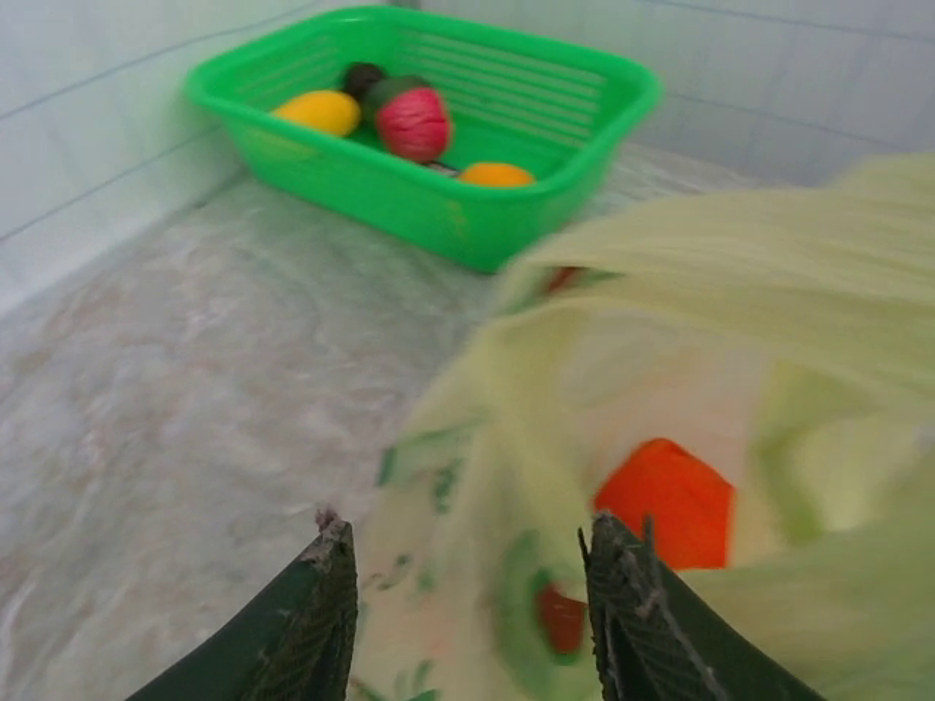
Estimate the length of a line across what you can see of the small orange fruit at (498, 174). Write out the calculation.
Actual size ≈ 5.6 cm
Edges: (459, 174), (531, 174)
Apparent size = 531 − 459 = 72 px
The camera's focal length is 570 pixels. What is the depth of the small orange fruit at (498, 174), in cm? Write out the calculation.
Distance from the camera = focal length × actual size / apparent size = 570 × 5.6 / 72 = 44.3 cm
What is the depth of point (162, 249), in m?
0.491
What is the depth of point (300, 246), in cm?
49.0
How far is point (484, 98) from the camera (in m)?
0.594
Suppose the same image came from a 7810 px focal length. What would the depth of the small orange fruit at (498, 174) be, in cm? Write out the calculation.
Distance from the camera = focal length × actual size / apparent size = 7810 × 5.6 / 72 = 607.4 cm
